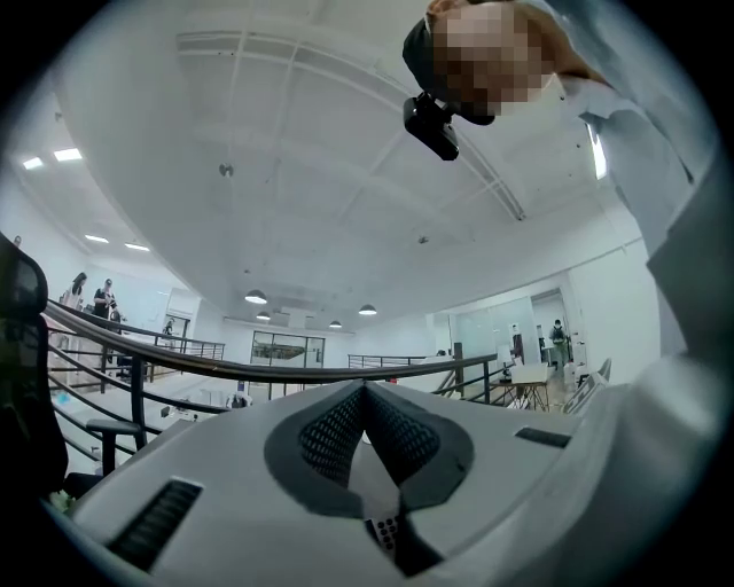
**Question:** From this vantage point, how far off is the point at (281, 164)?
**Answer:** 80.6 in.

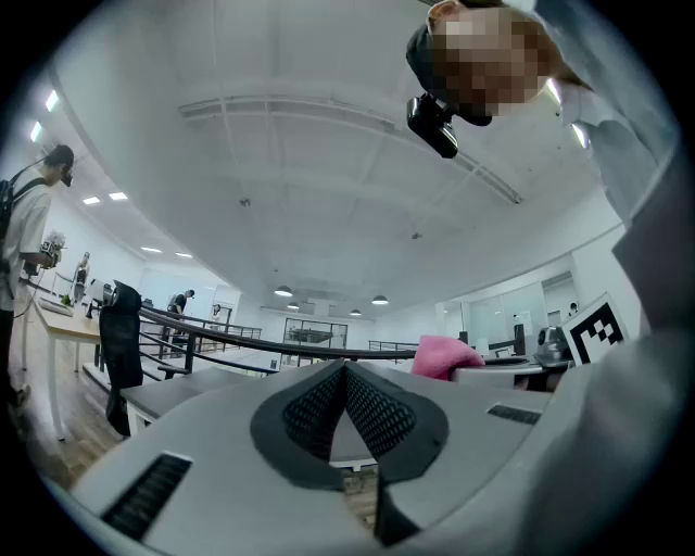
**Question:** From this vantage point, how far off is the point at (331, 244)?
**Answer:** 175.0 in.

